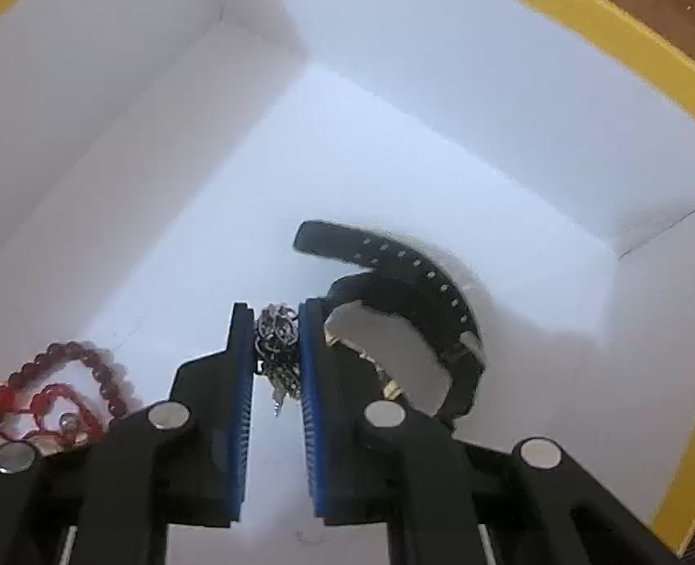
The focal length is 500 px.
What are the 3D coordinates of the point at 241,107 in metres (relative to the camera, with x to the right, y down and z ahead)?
(-0.048, -0.079, 0.215)

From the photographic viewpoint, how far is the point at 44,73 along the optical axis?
0.151m

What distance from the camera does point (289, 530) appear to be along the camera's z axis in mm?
174

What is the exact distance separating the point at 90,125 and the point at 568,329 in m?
0.227

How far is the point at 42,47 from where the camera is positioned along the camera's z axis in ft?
0.465

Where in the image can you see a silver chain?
(277, 344)

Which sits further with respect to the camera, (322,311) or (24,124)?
(24,124)

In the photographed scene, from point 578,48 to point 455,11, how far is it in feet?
0.146

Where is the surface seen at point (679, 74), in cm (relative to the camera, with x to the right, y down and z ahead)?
(10.2, -5.5, 11.6)

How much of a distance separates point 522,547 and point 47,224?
213 millimetres

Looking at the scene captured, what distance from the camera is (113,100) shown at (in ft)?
0.644

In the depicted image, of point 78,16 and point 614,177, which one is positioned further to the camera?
point 614,177

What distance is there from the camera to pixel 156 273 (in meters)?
0.194

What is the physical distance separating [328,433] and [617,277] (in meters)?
0.176

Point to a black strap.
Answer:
(406, 299)

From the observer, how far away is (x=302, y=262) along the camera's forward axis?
20.0 cm

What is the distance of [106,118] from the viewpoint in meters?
0.200

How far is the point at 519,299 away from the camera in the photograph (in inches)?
7.99

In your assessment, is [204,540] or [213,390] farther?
[204,540]
